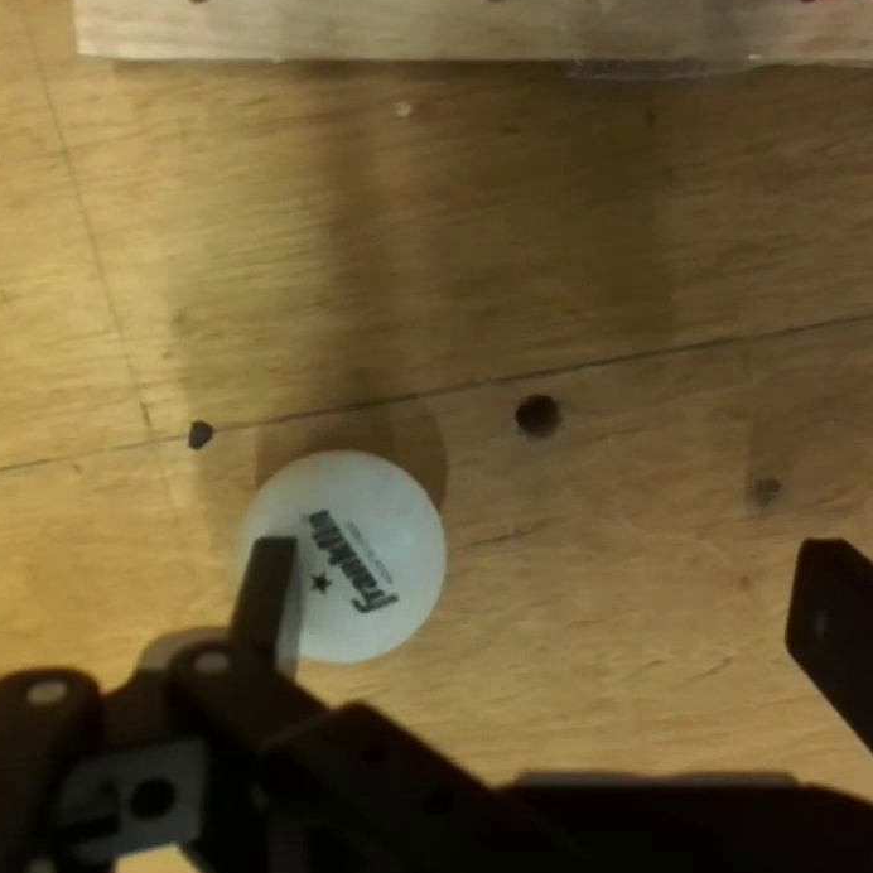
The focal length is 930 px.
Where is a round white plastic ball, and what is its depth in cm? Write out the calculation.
Location: (370, 553)
Opposite edges: (283, 467), (409, 636)
Size in the image = √((409 − 283)² + (636 − 467)²) = 211 px
Actual size ≈ 3.9 cm
Distance = focal length × actual size ÷ size in the image = 930 × 3.9 ÷ 211 = 17.2 cm
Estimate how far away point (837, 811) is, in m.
0.092
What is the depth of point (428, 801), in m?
0.084
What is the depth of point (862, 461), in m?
0.185
